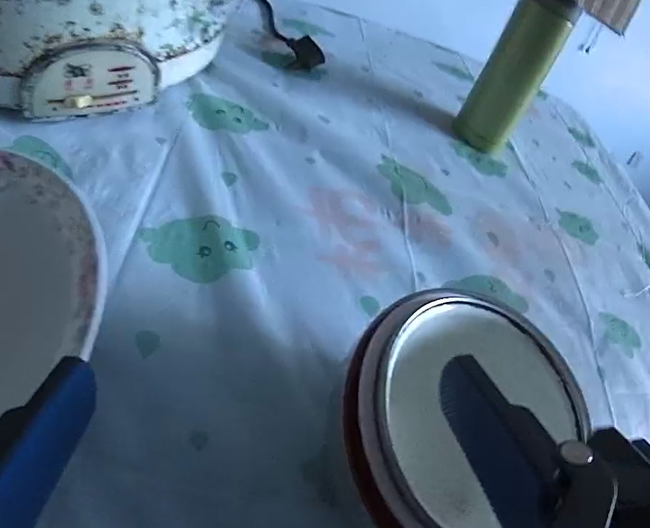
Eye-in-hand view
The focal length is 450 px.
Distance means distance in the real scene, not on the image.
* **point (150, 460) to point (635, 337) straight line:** 16 inches
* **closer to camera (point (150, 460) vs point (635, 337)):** point (150, 460)
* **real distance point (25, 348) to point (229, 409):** 4 inches
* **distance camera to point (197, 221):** 10 inches
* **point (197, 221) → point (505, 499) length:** 8 inches
